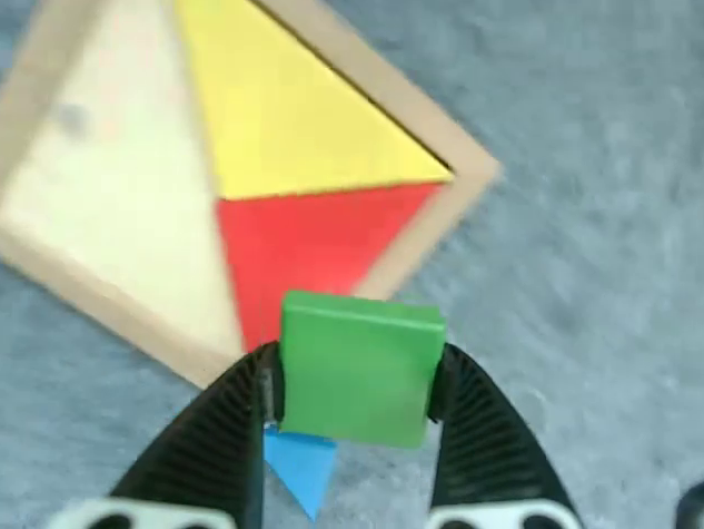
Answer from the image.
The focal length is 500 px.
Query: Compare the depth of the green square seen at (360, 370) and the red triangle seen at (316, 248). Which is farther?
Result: red triangle
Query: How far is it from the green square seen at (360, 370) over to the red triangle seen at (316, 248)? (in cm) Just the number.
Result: 5.0
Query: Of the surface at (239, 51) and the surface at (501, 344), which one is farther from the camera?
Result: surface at (501, 344)
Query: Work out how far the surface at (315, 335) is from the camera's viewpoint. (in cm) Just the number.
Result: 11.6
